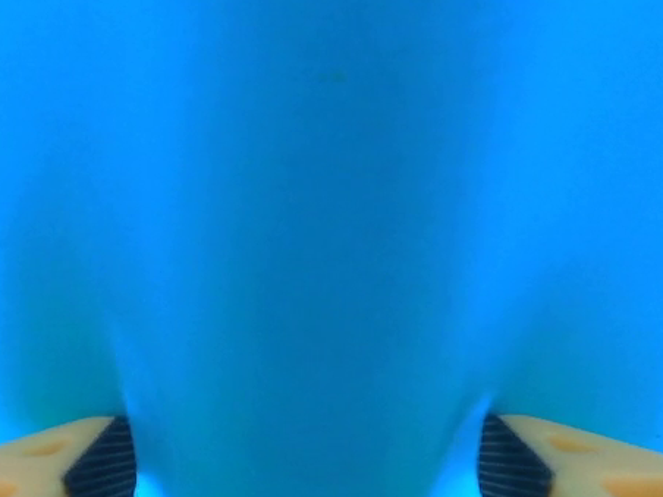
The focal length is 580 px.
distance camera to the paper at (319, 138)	7.1 cm
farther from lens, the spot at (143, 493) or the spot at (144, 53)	the spot at (143, 493)
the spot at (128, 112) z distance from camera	6.8 cm
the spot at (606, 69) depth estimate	6.9 cm
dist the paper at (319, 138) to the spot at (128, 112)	2.4 cm
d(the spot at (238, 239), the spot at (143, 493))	5.2 cm
